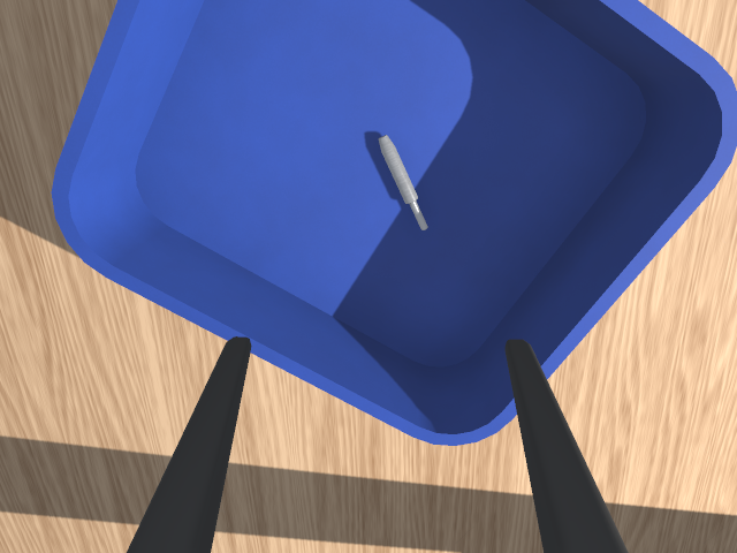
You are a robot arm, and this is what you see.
farther from viewpoint the bin near [312, 219] vs the spot at pixel [375, 538] = spot at pixel [375, 538]
depth at the plug near [401, 177] (millimeters) = 275
distance camera to the spot at pixel [405, 425] (millimeters) = 264
camera depth of the spot at pixel [331, 347] (millimeters) = 283
excess range of the spot at pixel [674, 535] relative to the spot at pixel [234, 330] (millimeters) = 129
